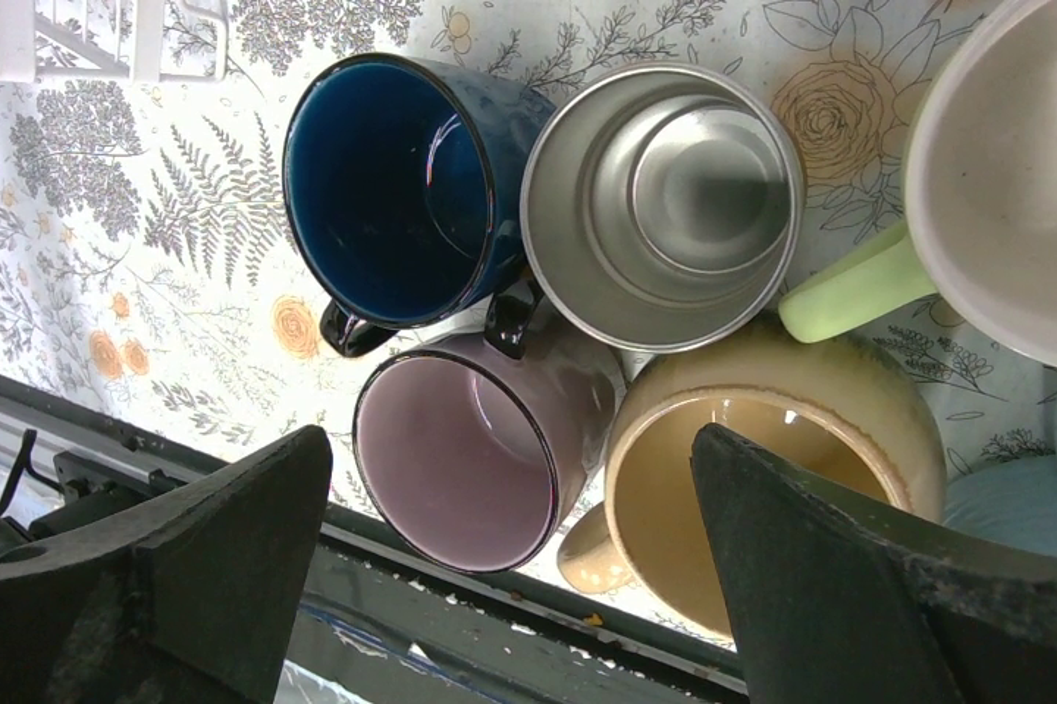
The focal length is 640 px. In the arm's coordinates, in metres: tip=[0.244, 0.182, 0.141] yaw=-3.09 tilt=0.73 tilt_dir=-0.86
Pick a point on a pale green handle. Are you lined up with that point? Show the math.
Pale green handle: at (877, 279)
Going straight down, the gripper lands at: (673, 310)
Error right in the image ≈ 0.071 m
Error up in the image ≈ 0.034 m
Image right, in the arm's axes = (cos(yaw), sin(yaw)) = (cos(-3.09), sin(-3.09)) = (-0.999, -0.052)
Image up, in the arm's axes = (-sin(yaw), cos(yaw)) = (0.052, -0.999)
Move = error right * image right + error up * image up = 0.071 * (-0.999, -0.052) + 0.034 * (0.052, -0.999) = (-0.069, -0.038) m
Goal = tip + move = (0.244, 0.182) + (-0.069, -0.038) = (0.175, 0.144) m
Length of the move = sqrt((-0.069)^2 + (-0.038)^2) = 0.079 m
Lined up (within 0.02 m)? 0.079 >= 0.02, so no
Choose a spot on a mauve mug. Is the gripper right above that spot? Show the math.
Mauve mug: at (479, 424)
Going straight down, the gripper lands at: (673, 310)
Error right in the image ≈ -0.082 m
Error up in the image ≈ -0.060 m
Image right, in the arm's axes = (cos(yaw), sin(yaw)) = (cos(-3.09), sin(-3.09)) = (-0.999, -0.052)
Image up, in the arm's axes = (-sin(yaw), cos(yaw)) = (0.052, -0.999)
Move = error right * image right + error up * image up = -0.082 * (-0.999, -0.052) + (-0.060) * (0.052, -0.999) = (0.079, 0.064) m
Goal = tip + move = (0.244, 0.182) + (0.079, 0.064) = (0.323, 0.246) m
Length of the move = sqrt(0.079^2 + 0.064^2) = 0.102 m
Lined up (within 0.02 m)? 0.102 >= 0.02, so no
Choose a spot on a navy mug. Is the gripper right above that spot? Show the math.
Navy mug: at (414, 131)
Going straight down, the gripper lands at: (673, 310)
Error right in the image ≈ -0.105 m
Error up in the image ≈ 0.072 m
Image right, in the arm's axes = (cos(yaw), sin(yaw)) = (cos(-3.09), sin(-3.09)) = (-0.999, -0.052)
Image up, in the arm's axes = (-sin(yaw), cos(yaw)) = (0.052, -0.999)
Move = error right * image right + error up * image up = -0.105 * (-0.999, -0.052) + 0.072 * (0.052, -0.999) = (0.109, -0.066) m
Goal = tip + move = (0.244, 0.182) + (0.109, -0.066) = (0.353, 0.116) m
Length of the move = sqrt(0.109^2 + (-0.066)^2) = 0.127 m
Lined up (within 0.02 m)? 0.127 >= 0.02, so no
